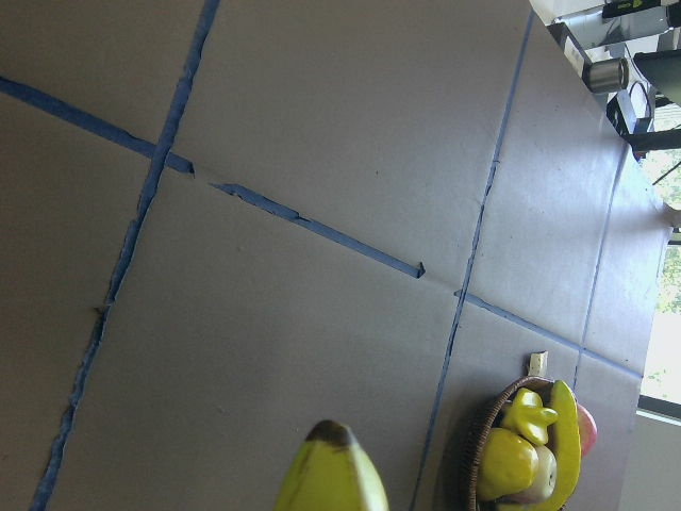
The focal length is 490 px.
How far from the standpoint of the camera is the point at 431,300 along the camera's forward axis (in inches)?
21.98

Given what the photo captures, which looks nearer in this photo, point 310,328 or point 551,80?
point 310,328

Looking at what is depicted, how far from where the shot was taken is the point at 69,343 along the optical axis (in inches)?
12.03

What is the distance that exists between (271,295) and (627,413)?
3.318 feet

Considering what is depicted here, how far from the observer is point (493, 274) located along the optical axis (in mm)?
644

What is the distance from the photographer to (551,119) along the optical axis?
72.2cm

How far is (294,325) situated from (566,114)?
0.576m

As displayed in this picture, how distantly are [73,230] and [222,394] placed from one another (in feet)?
0.536

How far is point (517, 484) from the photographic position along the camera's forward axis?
1.857ft

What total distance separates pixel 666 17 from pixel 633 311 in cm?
57.7

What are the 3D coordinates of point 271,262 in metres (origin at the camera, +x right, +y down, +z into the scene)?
(-0.057, 0.003, 0.405)

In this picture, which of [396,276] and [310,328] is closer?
[310,328]

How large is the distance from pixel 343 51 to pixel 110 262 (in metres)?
0.268

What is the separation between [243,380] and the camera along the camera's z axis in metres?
0.394

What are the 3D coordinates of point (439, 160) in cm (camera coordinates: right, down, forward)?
(10.9, -10.9, 54.8)

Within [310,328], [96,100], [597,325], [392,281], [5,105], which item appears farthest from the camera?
[597,325]

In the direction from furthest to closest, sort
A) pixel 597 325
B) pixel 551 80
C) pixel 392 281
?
pixel 597 325
pixel 551 80
pixel 392 281

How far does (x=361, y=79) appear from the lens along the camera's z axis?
45.6 cm

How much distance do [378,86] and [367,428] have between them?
33.7cm

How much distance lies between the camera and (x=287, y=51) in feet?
1.309

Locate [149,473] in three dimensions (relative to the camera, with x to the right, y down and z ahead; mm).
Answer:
(-135, 151, 347)

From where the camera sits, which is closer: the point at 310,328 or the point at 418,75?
the point at 310,328

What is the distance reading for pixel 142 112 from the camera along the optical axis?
1.064 ft
